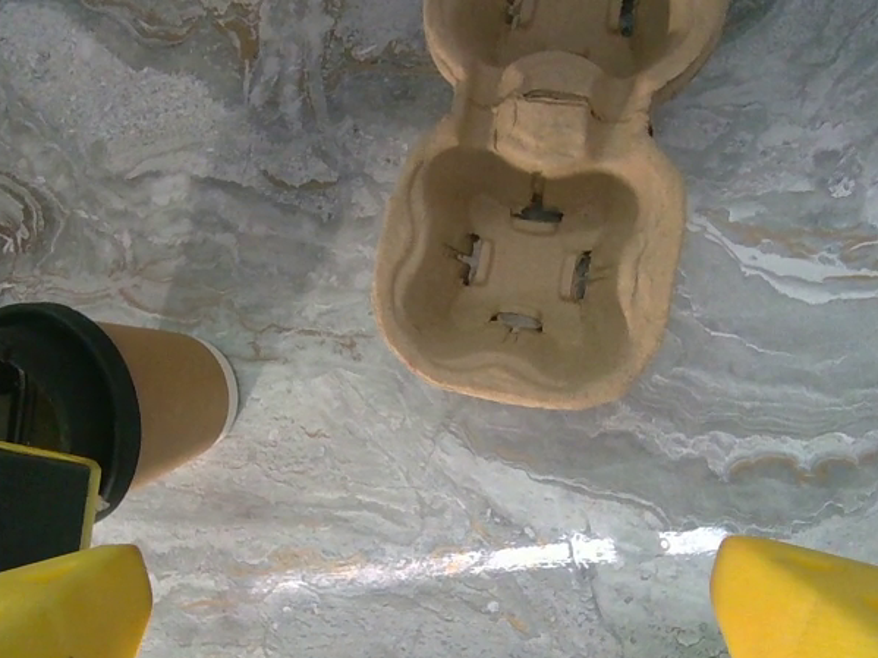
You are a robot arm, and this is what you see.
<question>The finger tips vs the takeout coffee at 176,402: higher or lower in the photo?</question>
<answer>In the photo, the finger tips appear lower than the takeout coffee at 176,402.</answer>
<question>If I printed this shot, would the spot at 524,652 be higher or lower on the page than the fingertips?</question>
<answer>The spot at 524,652 is lower in the shot.</answer>
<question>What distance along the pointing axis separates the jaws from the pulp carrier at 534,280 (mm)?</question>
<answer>163 millimeters in the pointing direction.</answer>
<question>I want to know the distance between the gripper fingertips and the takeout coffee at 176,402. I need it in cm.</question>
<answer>Around 17.6 centimeters, I'd say.</answer>
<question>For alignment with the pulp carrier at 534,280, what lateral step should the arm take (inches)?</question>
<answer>From here, 1.8 inches right.</answer>
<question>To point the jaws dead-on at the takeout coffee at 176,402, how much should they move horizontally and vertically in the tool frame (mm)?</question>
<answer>Move the gripper 103 millimeters left and 47 millimeters down.</answer>
